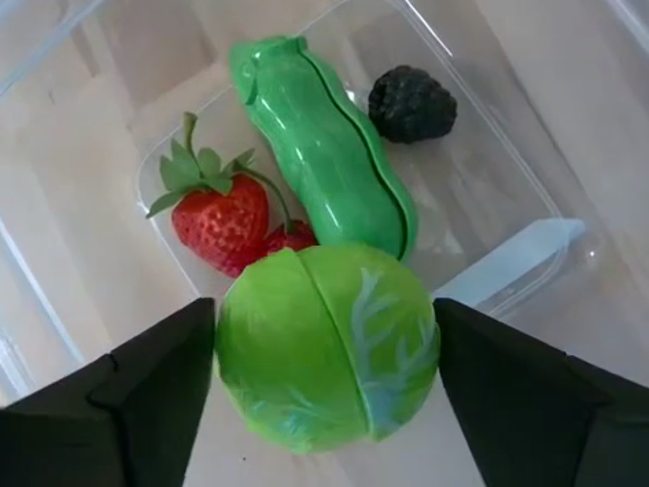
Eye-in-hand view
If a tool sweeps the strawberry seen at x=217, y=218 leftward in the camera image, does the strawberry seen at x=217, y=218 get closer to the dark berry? no
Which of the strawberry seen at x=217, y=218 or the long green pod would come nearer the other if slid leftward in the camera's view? the long green pod
